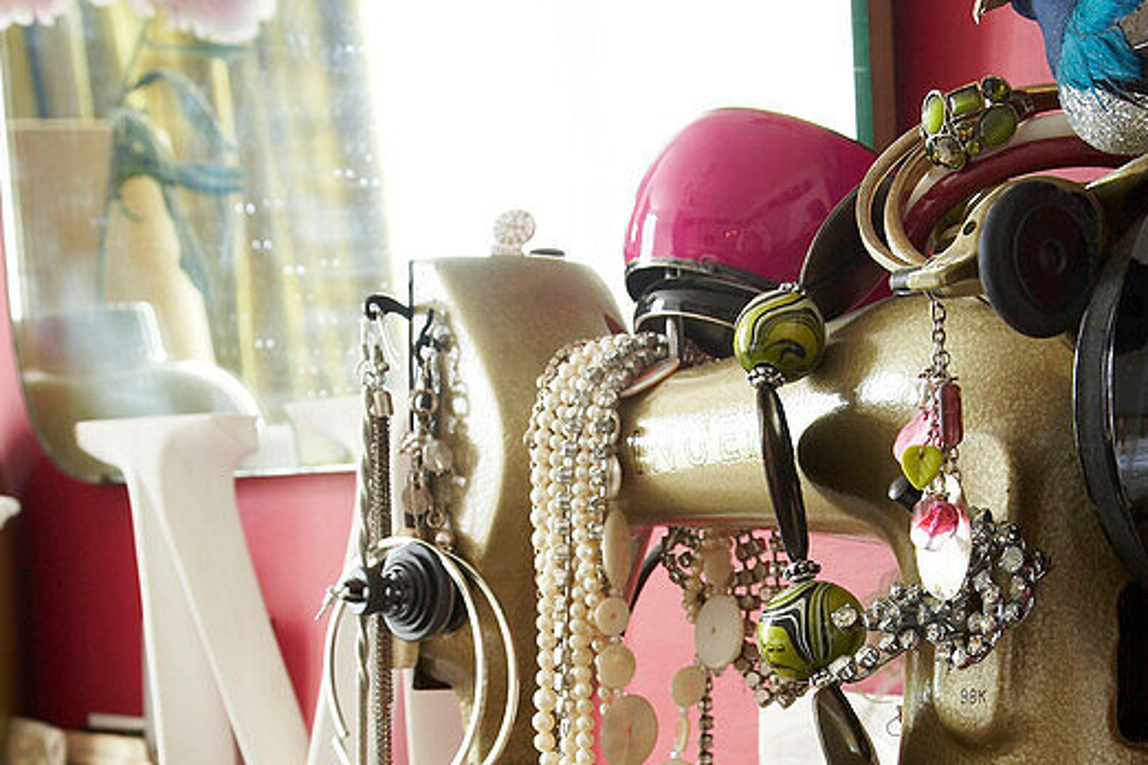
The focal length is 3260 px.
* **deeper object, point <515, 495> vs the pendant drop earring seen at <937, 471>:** point <515, 495>
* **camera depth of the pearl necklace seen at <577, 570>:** 107.6 centimeters
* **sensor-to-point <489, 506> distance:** 112.0 centimeters
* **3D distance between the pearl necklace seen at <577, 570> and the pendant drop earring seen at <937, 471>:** 18.8 centimeters
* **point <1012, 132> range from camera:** 96.3 centimeters
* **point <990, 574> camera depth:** 91.7 centimeters
